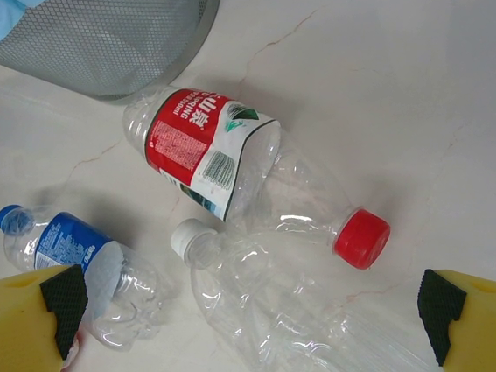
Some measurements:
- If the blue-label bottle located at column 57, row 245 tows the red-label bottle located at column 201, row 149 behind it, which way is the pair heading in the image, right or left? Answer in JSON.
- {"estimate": "left"}
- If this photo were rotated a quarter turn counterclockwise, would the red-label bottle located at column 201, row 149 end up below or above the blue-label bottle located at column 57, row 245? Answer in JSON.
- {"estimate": "above"}
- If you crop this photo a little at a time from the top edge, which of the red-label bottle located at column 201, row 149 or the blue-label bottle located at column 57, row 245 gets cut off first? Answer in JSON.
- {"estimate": "the red-label bottle"}
